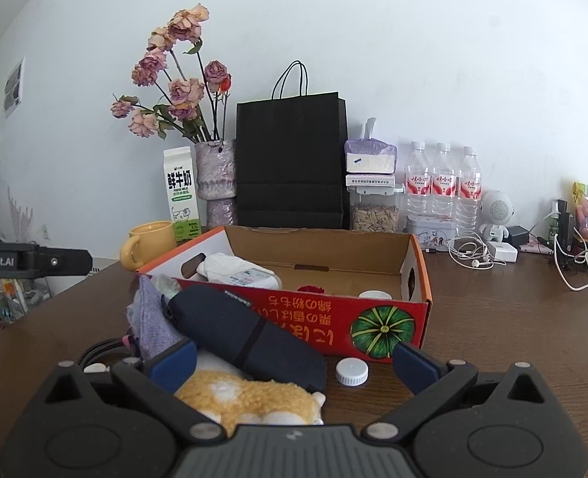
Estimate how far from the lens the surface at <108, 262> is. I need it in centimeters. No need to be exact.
111

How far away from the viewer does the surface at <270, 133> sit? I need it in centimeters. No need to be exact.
66

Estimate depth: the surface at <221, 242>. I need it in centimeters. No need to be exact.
52

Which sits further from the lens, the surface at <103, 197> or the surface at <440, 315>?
surface at <103, 197>

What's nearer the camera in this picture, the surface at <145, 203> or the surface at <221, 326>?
surface at <221, 326>

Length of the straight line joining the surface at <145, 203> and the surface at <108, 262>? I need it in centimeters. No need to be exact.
38

